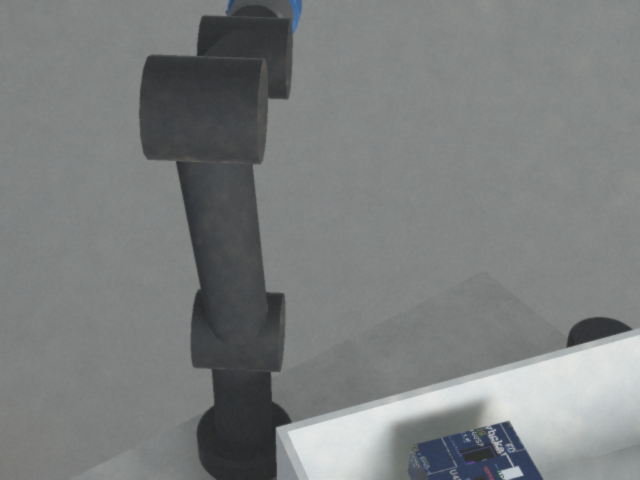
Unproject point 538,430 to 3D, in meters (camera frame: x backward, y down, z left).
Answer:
(-1.139, 0.185, -0.212)

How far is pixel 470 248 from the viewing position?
9.422 feet

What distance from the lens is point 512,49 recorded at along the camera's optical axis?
3611mm

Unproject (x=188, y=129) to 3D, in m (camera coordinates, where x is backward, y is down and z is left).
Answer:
(-0.799, -0.075, 0.089)

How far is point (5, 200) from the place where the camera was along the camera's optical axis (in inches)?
118.57

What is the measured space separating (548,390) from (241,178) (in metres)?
0.406

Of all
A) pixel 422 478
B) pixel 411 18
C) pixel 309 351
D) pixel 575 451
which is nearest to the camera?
pixel 422 478

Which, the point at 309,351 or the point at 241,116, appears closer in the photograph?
the point at 241,116

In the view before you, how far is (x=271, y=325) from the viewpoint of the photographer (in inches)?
41.94

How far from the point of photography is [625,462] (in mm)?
1198

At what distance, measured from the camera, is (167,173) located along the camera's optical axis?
310.5cm

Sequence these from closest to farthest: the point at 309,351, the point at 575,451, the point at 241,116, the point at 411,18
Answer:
the point at 241,116 < the point at 575,451 < the point at 309,351 < the point at 411,18

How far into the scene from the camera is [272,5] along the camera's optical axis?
1.138 m

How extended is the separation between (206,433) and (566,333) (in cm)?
160.5

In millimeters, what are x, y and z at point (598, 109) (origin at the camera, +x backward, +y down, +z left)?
(-3353, -372, -794)

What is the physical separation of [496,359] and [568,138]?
2028 mm

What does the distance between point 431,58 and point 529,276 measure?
1.016 meters

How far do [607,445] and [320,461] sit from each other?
1.078 feet

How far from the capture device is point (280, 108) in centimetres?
335.0

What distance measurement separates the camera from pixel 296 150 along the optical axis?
319.0cm

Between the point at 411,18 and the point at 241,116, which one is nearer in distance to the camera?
the point at 241,116

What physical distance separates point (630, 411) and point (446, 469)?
273mm

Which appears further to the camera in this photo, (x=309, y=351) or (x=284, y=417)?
(x=309, y=351)
